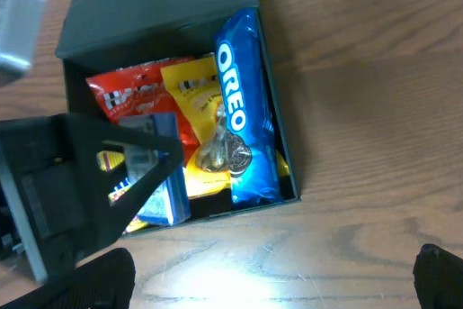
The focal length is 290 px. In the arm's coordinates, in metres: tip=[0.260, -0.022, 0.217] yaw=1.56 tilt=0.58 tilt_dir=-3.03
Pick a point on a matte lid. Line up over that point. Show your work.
Matte lid: at (103, 22)
Going straight down, the gripper lands at: (288, 223)
Error right in the picture ≈ -0.176 m
Error up in the picture ≈ 0.193 m
Picture right, in the arm's axes = (cos(yaw), sin(yaw)) = (cos(1.56), sin(1.56)) = (0.011, 1.000)
Picture up, in the arm's axes = (-sin(yaw), cos(yaw)) = (-1.000, 0.011)
Move = error right · picture right + error up · picture up = -0.176 · (0.011, 1.000) + 0.193 · (-1.000, 0.011) = (-0.195, -0.174) m
New position = tip + move = (0.260, -0.022) + (-0.195, -0.174) = (0.065, -0.196) m
Distance to move = √((-0.195)² + (-0.174)²) = 0.261 m
Lined up before the move (within 0.02 m)? 0.261 ≥ 0.02, so no
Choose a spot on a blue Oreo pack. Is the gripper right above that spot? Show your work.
Blue Oreo pack: at (239, 59)
Going straight down, the gripper lands at: (288, 223)
Error right in the picture ≈ -0.041 m
Error up in the picture ≈ 0.145 m
Picture right, in the arm's axes = (cos(yaw), sin(yaw)) = (cos(1.56), sin(1.56)) = (0.011, 1.000)
Picture up, in the arm's axes = (-sin(yaw), cos(yaw)) = (-1.000, 0.011)
Move = error right · picture right + error up · picture up = -0.041 · (0.011, 1.000) + 0.145 · (-1.000, 0.011) = (-0.145, -0.039) m
New position = tip + move = (0.260, -0.022) + (-0.145, -0.039) = (0.115, -0.061) m
Distance to move = √((-0.145)² + (-0.039)²) = 0.150 m
Lined up (within 0.02 m)? 0.150 ≥ 0.02, so no
